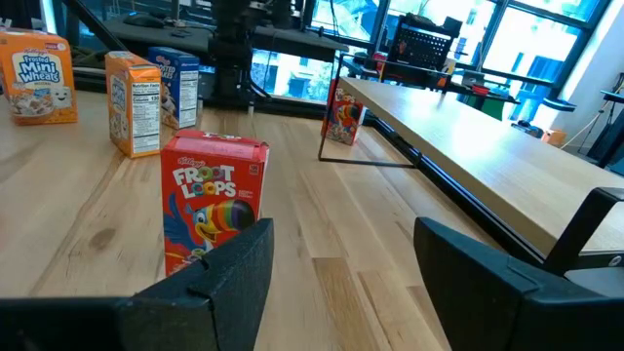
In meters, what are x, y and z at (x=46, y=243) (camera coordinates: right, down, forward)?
(-0.240, 0.060, 0.275)

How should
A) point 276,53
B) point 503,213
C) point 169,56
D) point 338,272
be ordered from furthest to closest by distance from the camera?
point 276,53 → point 169,56 → point 338,272 → point 503,213

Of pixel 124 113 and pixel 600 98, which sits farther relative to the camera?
pixel 600 98

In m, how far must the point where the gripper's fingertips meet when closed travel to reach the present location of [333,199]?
0.340

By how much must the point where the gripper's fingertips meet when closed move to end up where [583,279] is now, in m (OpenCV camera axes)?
(0.121, 0.033, 0.046)

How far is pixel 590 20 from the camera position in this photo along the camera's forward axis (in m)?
3.743

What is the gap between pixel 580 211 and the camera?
15.4 cm

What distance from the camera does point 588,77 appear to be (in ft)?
12.725

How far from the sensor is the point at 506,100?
2864 millimetres

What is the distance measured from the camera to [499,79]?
12.801 ft

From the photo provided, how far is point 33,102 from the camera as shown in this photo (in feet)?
1.451

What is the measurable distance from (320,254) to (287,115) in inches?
18.81

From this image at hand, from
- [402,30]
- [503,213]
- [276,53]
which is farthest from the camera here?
[402,30]

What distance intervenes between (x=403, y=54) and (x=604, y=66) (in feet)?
10.596

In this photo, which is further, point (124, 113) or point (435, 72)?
point (435, 72)

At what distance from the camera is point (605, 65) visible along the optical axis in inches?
150.02

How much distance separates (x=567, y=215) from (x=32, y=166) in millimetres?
526

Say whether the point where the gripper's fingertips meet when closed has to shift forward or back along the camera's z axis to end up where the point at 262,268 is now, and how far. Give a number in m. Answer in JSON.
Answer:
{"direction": "back", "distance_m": 0.019}

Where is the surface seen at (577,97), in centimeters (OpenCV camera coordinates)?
(331.4, -99.0, 399.3)

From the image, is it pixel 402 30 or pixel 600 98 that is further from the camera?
pixel 600 98

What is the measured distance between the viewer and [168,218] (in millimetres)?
243

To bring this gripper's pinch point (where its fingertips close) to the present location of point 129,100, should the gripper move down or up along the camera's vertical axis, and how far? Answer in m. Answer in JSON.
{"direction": "up", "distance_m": 0.112}

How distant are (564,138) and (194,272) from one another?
5.376 metres

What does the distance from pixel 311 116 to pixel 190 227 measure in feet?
1.851

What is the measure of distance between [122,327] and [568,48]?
518.0 centimetres

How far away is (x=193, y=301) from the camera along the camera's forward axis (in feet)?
0.182

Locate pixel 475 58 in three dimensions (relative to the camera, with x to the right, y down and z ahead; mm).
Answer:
(1862, -1392, 3718)
